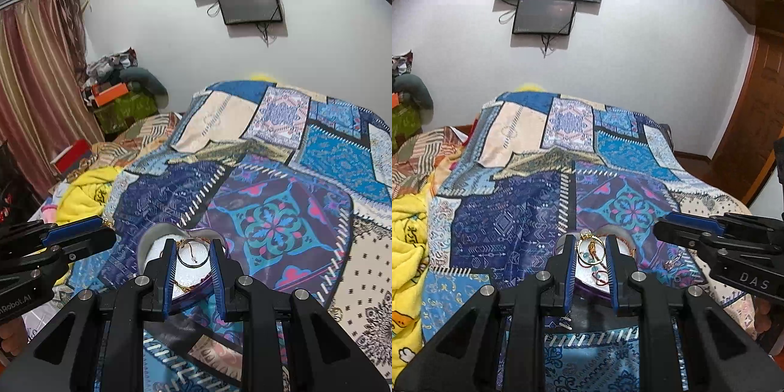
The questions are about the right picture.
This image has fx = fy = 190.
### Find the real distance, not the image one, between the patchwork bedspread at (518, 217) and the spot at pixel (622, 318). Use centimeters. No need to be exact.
18 cm.

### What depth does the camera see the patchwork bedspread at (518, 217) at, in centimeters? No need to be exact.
24 cm.

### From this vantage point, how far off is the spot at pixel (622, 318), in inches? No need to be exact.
7 in.

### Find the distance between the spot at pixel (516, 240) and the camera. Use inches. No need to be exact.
9 in.

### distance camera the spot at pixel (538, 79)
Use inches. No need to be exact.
44 in.

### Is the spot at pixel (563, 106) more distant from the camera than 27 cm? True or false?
True.

